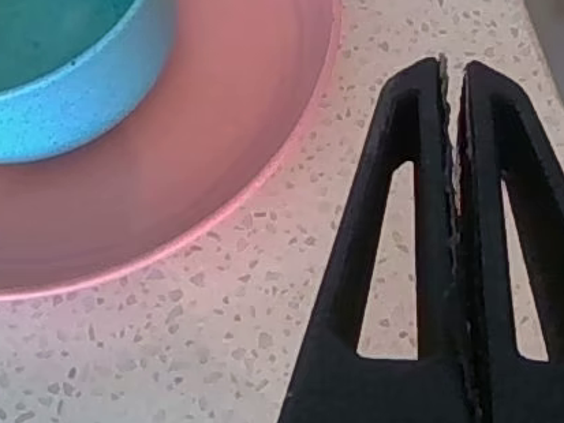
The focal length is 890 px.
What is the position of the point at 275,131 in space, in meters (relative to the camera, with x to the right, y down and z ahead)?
(-0.002, -0.027, 0.296)

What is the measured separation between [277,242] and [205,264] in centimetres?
2.4

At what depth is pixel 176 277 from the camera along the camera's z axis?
29.3cm

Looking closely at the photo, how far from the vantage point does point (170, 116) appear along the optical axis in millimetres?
315

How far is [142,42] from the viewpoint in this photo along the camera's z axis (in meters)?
0.277

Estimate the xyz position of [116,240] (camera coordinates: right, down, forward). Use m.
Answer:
(-0.053, 0.009, 0.297)

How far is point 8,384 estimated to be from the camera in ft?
0.930

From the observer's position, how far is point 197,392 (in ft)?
0.908

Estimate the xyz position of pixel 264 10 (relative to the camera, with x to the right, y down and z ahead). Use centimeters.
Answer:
(-0.6, -7.5, 32.7)

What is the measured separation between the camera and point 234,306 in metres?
0.287

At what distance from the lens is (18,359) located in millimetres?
287

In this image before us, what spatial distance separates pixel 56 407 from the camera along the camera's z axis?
0.279 metres

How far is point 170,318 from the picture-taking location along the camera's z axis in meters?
0.287
